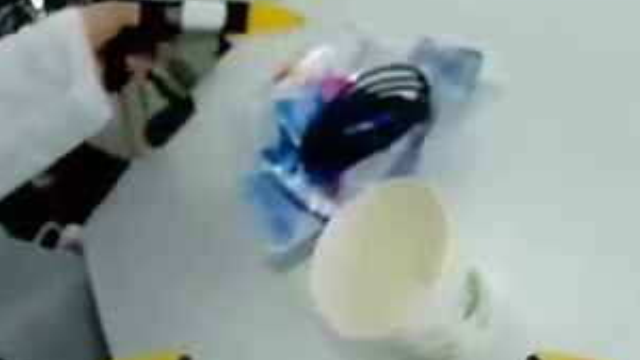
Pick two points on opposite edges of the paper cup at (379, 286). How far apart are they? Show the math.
Physical span ≈ 6.1 cm
Edges: (322, 316), (461, 245)
Span in pixels = √((461 - 322)² + (316 - 245)²) = 156 px
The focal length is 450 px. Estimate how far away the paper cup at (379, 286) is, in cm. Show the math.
Depth = focal length · physical span / span in pixels = 450 · 6.1 / 156 = 17.6 cm
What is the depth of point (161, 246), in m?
0.46
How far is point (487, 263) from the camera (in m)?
0.24
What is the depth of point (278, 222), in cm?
33.8
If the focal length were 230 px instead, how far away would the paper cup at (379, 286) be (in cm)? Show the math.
Depth = focal length · physical span / span in pixels = 230 · 6.1 / 156 = 9.0 cm
